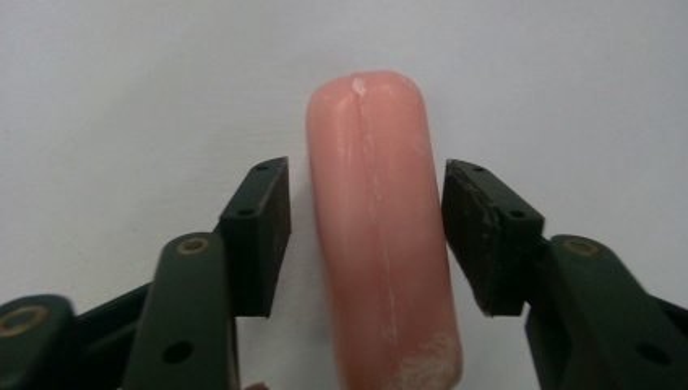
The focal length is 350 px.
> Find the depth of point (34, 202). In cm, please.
12.3 centimeters.
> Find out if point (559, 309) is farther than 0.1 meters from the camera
Nope.
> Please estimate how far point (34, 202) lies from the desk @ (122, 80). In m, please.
0.053 meters.
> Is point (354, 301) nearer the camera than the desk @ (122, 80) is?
Yep.
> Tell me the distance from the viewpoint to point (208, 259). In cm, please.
6.9 centimeters.
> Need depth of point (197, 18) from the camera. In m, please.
0.133 meters.
